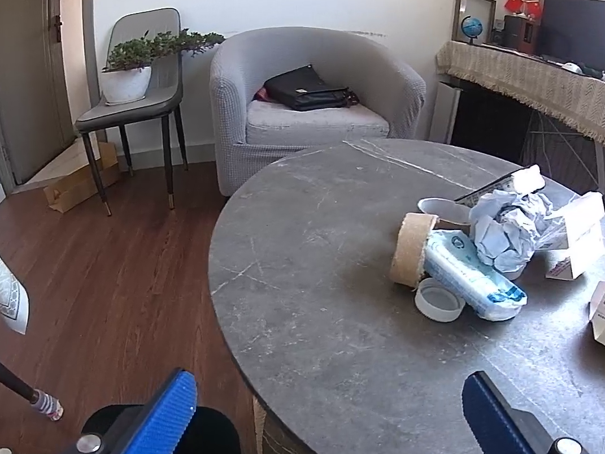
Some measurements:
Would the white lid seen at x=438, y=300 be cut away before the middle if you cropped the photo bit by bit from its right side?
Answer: yes
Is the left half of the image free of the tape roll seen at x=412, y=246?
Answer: yes
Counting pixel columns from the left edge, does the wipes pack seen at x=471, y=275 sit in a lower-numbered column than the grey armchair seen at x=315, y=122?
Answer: no
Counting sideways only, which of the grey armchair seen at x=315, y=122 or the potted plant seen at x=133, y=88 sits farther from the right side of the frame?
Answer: the potted plant
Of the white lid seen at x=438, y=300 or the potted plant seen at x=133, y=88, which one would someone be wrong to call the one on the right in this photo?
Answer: the potted plant
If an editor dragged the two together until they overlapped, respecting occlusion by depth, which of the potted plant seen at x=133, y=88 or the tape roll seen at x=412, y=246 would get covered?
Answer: the potted plant
